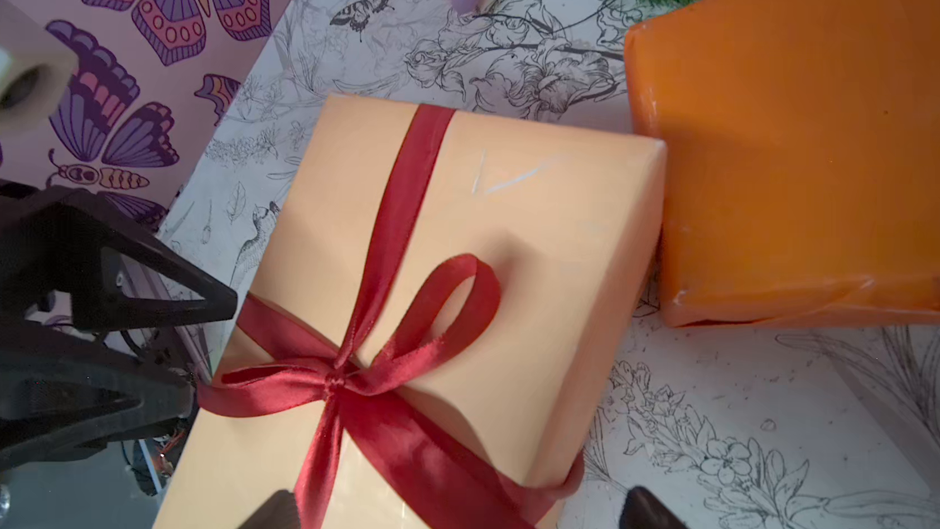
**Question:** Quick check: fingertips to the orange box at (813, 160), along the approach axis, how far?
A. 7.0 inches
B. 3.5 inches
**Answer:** B.

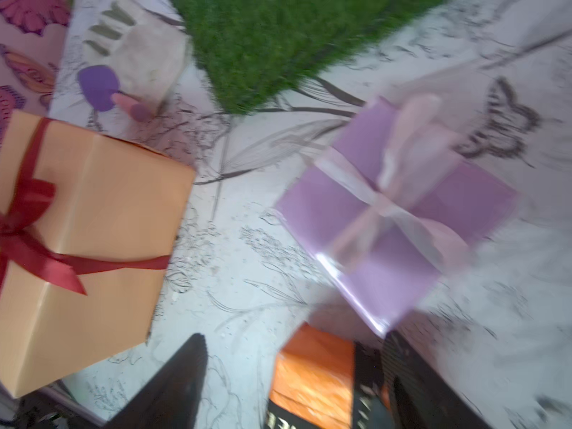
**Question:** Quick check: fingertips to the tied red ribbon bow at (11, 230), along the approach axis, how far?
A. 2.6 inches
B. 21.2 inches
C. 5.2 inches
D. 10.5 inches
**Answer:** C.

